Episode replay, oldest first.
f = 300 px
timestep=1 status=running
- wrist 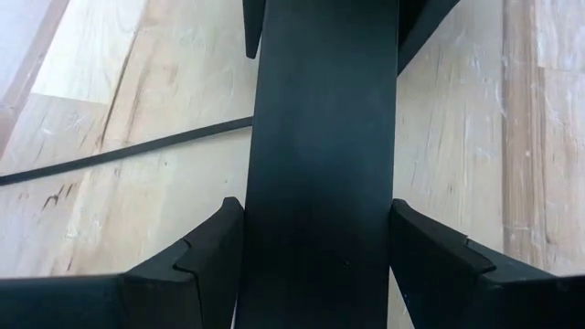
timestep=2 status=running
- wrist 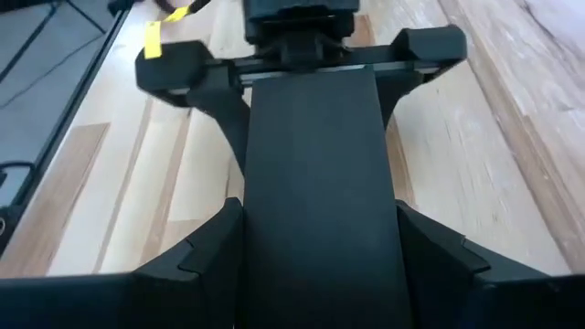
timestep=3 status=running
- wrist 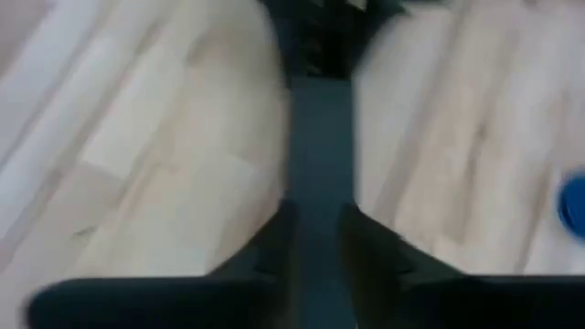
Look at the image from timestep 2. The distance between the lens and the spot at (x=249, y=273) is nine centimetres.
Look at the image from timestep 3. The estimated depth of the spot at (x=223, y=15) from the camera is twenty-eight centimetres.
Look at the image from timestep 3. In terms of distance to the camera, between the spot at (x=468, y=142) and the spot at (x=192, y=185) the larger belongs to the spot at (x=468, y=142).
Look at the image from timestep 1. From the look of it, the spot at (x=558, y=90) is sixteen centimetres from the camera.
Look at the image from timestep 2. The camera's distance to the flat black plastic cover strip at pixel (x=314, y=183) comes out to ten centimetres.
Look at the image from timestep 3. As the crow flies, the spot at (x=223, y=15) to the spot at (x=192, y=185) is sixteen centimetres.
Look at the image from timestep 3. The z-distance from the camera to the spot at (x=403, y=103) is twenty-nine centimetres.
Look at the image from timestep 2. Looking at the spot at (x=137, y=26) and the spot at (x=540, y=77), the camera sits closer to the spot at (x=540, y=77).
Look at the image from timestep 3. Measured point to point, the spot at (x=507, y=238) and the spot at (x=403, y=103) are sixteen centimetres apart.
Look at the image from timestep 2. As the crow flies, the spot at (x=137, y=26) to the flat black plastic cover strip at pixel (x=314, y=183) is forty-one centimetres.
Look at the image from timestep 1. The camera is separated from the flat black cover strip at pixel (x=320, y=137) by nine centimetres.
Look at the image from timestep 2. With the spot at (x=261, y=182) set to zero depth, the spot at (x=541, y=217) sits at seven centimetres.
